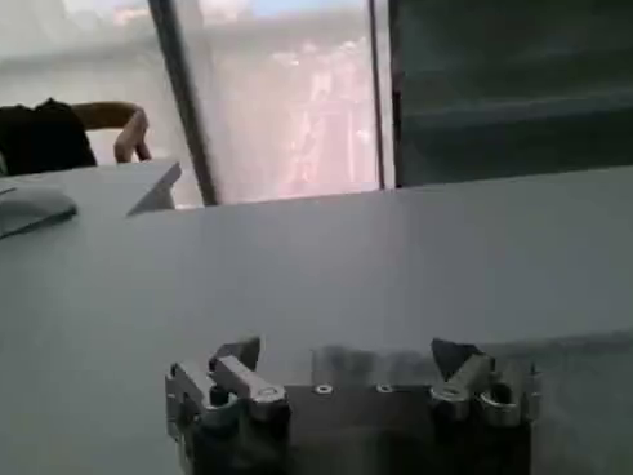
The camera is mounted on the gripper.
For this image, determine the depth of point (359, 272). Use centimeters.
33.7
What distance is point (440, 217) from the camera at? Use centimeters.
39.9
How far away does point (404, 257) sit from the point where this was shot? Use centimeters.
34.9
How far into the scene is point (214, 89), counting from the camera? Use centimeters.
153.4
Estimate the camera's range to point (433, 310). Use centimeters.
28.7
